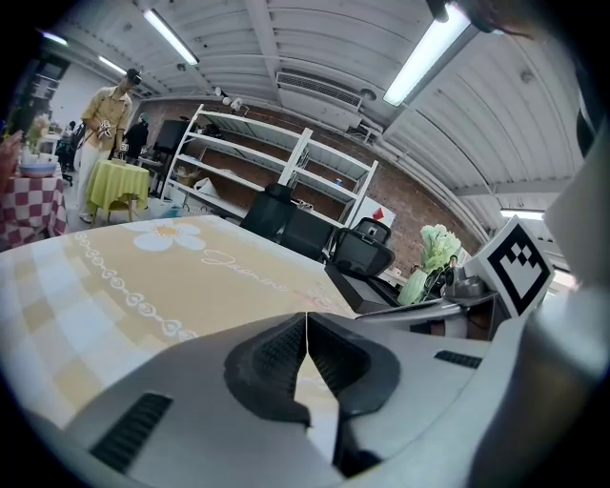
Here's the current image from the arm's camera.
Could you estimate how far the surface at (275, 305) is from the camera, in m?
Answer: Looks like 0.20m.
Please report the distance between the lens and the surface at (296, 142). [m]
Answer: Maybe 1.77m.
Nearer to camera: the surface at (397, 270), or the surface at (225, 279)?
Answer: Going with the surface at (225, 279).
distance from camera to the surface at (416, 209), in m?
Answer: About 2.29m.
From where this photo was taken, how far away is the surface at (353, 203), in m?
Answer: About 1.96m from the camera.
